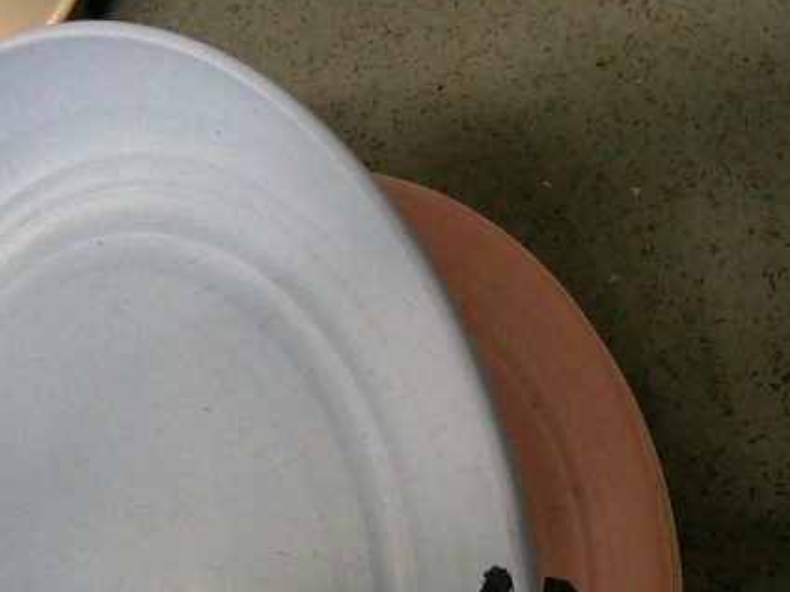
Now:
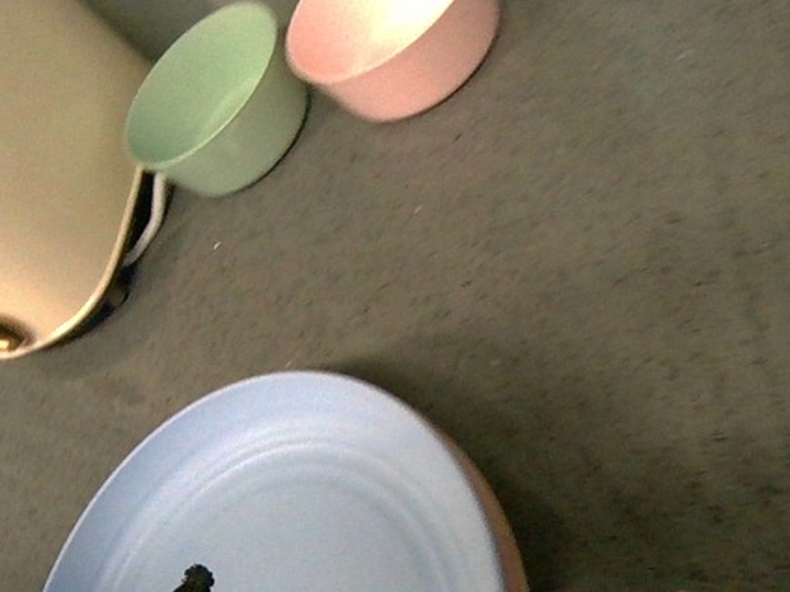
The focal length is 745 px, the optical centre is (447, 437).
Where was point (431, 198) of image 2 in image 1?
out of view
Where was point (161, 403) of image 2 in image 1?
hidden
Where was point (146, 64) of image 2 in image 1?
out of view
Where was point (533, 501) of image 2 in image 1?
[688, 415]
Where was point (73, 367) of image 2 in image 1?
hidden
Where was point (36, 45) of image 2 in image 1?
out of view
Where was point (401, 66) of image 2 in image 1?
out of view
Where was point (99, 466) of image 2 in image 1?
hidden
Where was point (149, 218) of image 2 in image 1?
out of view
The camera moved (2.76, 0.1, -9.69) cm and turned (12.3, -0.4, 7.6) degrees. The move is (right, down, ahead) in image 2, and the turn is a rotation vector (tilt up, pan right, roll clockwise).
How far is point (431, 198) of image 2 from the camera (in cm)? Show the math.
Same point in image 1: out of view, so can't triangulate
Depth by eye ≈ 35.7 cm
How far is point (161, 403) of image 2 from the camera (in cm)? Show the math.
Same point in image 1: hidden, so can't triangulate
Depth by eye ≈ 40.1 cm
